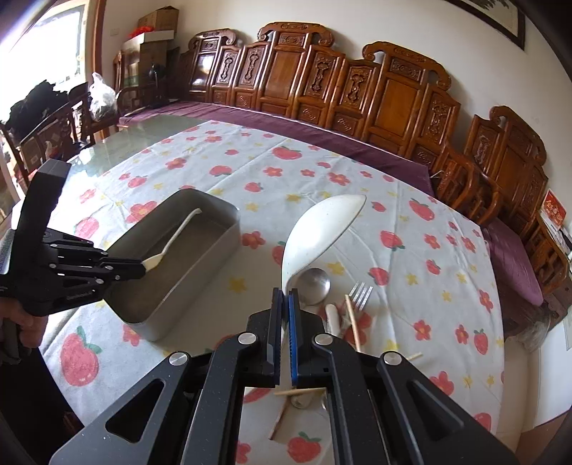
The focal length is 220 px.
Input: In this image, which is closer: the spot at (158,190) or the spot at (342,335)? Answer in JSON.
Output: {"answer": "spot at (342,335)"}
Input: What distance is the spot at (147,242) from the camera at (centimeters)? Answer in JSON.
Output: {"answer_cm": 29}
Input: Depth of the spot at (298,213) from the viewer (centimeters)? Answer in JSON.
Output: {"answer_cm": 40}
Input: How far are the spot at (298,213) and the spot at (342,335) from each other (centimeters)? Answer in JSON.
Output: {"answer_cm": 23}
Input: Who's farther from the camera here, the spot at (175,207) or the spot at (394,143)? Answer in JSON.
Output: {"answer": "spot at (394,143)"}
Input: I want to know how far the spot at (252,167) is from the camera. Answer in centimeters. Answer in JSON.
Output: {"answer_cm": 49}
